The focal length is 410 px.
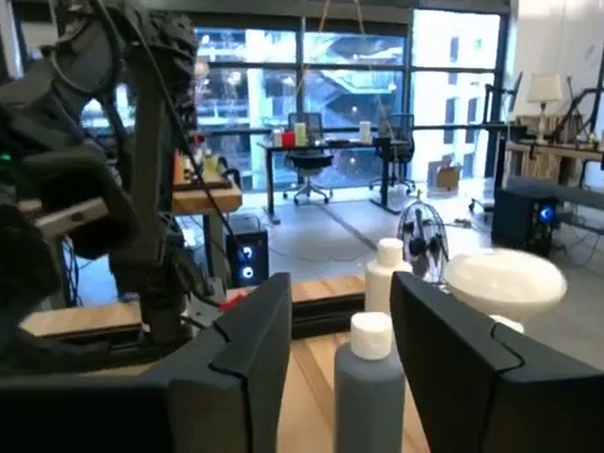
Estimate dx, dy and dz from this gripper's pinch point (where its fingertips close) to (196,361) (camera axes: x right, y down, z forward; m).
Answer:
(-0.029, 0.003, -0.047)

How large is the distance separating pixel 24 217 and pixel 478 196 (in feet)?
15.373

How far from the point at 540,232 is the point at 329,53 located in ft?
9.645

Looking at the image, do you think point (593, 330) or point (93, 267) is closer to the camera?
point (593, 330)

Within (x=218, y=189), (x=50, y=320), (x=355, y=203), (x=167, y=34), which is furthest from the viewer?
(x=355, y=203)

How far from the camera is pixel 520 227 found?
3.085m

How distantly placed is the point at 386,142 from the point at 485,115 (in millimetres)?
1124

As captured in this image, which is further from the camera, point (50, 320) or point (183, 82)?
point (50, 320)

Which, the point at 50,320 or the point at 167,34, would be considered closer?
the point at 167,34

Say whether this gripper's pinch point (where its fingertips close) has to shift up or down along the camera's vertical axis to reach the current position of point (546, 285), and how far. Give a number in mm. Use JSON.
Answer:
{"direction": "down", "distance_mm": 27}

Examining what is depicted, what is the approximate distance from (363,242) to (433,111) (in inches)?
94.72

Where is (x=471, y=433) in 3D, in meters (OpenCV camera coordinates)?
(0.028, 0.035, 0.068)

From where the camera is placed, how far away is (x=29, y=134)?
0.929ft

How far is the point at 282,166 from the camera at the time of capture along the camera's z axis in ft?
15.027

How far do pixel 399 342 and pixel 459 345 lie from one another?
3.1 centimetres

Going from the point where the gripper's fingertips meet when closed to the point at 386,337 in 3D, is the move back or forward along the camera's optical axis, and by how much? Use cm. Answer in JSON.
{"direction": "forward", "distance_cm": 15.9}

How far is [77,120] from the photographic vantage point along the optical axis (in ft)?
1.131

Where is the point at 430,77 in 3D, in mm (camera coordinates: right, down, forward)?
(1545, -1786, 4834)

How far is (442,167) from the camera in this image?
16.136ft

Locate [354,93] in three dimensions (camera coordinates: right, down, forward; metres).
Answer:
(0.606, -1.536, 4.705)

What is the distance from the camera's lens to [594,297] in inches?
96.50

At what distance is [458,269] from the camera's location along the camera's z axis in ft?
1.145

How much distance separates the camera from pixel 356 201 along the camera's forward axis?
4827 millimetres

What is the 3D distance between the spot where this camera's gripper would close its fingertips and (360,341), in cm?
17.0

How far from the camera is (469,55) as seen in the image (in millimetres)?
4846

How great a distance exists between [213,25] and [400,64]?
215.5 cm

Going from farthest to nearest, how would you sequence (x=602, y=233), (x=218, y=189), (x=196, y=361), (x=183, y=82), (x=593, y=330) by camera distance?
(x=602, y=233)
(x=593, y=330)
(x=218, y=189)
(x=183, y=82)
(x=196, y=361)
